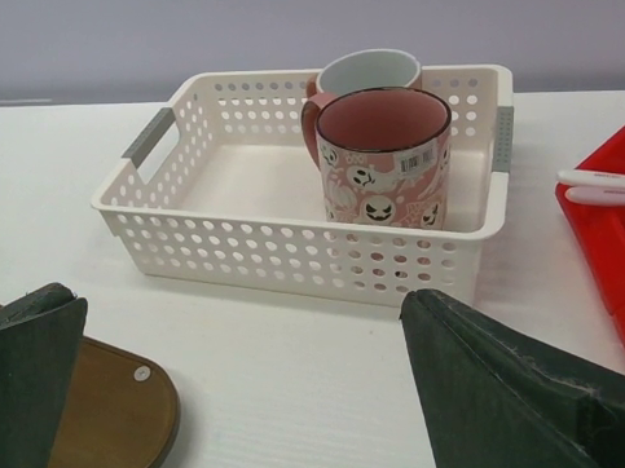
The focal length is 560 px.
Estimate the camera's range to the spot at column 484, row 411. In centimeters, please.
10.5 cm.

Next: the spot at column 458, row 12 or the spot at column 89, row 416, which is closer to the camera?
The spot at column 89, row 416.

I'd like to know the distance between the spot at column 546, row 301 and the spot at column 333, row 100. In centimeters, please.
20.3 cm.

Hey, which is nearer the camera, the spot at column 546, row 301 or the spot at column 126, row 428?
The spot at column 126, row 428.

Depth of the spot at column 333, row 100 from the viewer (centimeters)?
41.5 cm.

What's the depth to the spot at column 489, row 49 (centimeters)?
59.1 cm.

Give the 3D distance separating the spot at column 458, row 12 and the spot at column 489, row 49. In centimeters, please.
5.2 cm.

